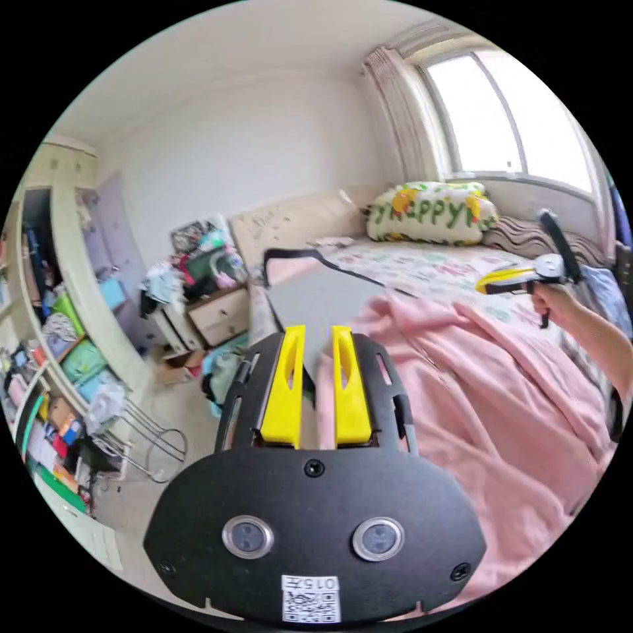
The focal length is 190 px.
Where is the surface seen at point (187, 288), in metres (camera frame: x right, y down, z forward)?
(-1.159, -0.301, 1.370)

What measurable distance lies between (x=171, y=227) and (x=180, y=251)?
0.298 metres

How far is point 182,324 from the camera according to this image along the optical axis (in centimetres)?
140.7

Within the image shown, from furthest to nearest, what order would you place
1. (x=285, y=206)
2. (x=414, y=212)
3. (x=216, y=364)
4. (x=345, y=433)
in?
(x=285, y=206) → (x=414, y=212) → (x=216, y=364) → (x=345, y=433)

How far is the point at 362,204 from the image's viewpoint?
74.70 inches

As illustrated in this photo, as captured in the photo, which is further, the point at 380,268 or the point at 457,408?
the point at 380,268

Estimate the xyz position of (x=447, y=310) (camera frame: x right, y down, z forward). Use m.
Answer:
(0.376, -0.035, 0.472)

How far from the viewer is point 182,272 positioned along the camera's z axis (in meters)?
1.347

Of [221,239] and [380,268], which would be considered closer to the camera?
[380,268]

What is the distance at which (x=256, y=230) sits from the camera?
1.701 m

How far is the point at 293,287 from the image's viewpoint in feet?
3.540

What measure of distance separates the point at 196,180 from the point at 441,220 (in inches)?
91.20

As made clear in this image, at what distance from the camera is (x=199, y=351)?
1456 millimetres

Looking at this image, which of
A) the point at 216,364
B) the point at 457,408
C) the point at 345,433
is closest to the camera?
the point at 345,433

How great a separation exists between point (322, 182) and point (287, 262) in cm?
118.7

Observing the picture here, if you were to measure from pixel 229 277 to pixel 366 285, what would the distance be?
4.056ft

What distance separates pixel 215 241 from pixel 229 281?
0.378m

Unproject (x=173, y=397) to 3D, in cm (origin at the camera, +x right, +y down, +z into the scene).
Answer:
(-130.4, 66.1, 126.3)

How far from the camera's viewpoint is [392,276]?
877 millimetres

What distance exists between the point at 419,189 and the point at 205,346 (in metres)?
2.350

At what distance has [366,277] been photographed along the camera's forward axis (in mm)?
920

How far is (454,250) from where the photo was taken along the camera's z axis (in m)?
1.011

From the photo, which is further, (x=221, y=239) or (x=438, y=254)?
(x=221, y=239)
